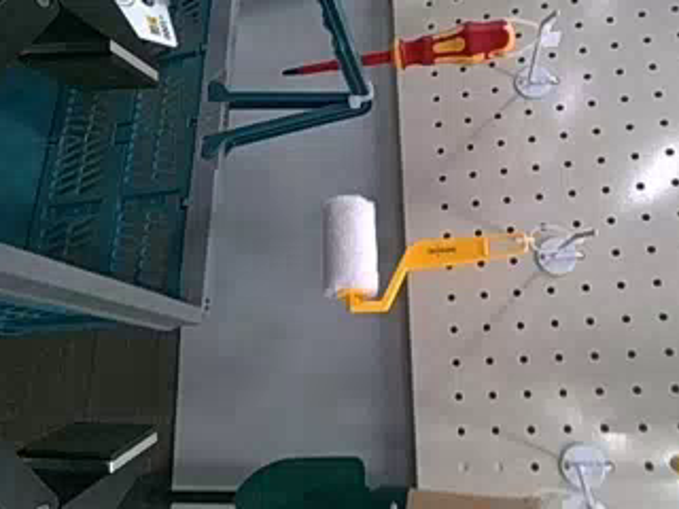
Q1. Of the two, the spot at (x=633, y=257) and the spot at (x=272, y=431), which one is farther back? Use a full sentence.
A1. Of the spot at (x=633, y=257) and the spot at (x=272, y=431), the one with the larger depth is the spot at (x=272, y=431).

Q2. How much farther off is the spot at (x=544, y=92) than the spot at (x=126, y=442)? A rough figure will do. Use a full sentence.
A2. The depth of the spot at (x=544, y=92) exceeds that of the spot at (x=126, y=442) by 31 centimeters.

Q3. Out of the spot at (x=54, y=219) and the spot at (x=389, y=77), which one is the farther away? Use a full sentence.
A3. Ranking the spot at (x=54, y=219) and the spot at (x=389, y=77) by depth, the farther comes out as the spot at (x=389, y=77).

